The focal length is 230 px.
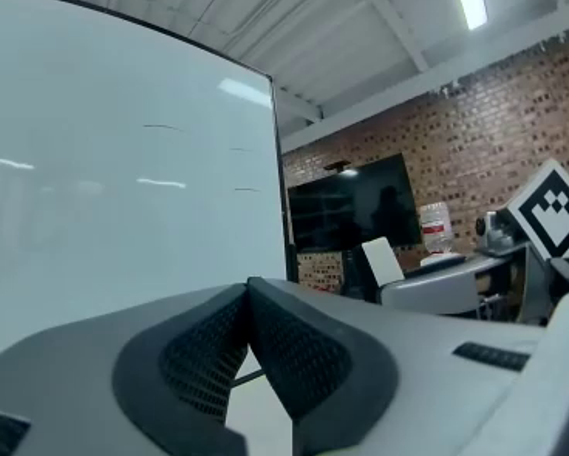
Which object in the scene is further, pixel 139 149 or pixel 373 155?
pixel 373 155

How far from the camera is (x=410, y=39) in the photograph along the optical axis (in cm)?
146.8

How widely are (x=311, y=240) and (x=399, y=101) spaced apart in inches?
65.52

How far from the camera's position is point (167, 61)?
38.1 centimetres

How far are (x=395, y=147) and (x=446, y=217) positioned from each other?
2.881ft

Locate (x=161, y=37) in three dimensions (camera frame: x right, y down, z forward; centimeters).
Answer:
(-27.2, -42.6, 36.6)

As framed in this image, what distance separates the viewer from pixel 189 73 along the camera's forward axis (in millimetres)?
422

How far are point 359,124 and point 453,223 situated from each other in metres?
1.385

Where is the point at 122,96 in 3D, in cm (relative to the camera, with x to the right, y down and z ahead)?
(-29.6, -23.4, 31.8)

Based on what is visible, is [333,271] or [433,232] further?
[333,271]

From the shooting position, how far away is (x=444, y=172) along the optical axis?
1.894 metres

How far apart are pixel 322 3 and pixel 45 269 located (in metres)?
2.019

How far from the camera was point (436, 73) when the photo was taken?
1803 millimetres

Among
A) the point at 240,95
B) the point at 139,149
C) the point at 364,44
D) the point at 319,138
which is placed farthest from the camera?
the point at 319,138

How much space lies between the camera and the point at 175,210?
1.302 feet

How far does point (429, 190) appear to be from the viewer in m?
1.995

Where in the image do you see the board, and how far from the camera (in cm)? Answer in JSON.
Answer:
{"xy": [27, 197], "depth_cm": 21.5}

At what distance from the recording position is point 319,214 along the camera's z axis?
2.011 meters
